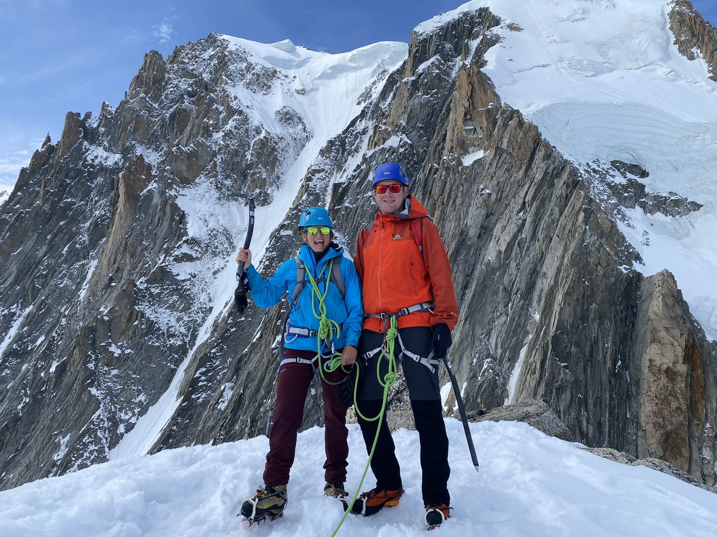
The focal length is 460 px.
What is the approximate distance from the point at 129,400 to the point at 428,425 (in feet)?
211

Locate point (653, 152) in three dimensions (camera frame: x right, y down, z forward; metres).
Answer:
(17.30, -6.80, 26.88)

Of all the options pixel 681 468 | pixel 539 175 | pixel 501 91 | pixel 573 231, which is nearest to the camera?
pixel 681 468

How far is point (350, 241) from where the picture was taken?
162 ft

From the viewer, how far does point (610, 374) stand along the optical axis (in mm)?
18641

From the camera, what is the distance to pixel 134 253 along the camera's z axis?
245 feet

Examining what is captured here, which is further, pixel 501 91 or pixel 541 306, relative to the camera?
pixel 501 91

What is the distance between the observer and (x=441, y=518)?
3994 mm

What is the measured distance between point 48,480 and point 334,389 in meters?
3.01

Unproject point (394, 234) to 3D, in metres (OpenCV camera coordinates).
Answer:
(0.38, -0.36, 4.85)

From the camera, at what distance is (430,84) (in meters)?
51.1

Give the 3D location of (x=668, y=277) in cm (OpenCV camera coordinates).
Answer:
(1245, 35, 1841)

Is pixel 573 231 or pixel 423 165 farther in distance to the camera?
pixel 423 165

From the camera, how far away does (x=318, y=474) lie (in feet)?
18.0

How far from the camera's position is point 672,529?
3.92 m

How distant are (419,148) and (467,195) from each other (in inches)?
712

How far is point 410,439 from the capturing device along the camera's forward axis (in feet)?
22.1

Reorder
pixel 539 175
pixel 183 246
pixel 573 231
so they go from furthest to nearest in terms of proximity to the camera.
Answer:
pixel 183 246
pixel 539 175
pixel 573 231

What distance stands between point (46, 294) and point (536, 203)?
261ft

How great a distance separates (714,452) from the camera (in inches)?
602

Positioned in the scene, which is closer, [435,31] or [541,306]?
[541,306]

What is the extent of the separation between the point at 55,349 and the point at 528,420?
75.9 metres

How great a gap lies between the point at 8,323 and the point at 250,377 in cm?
5495
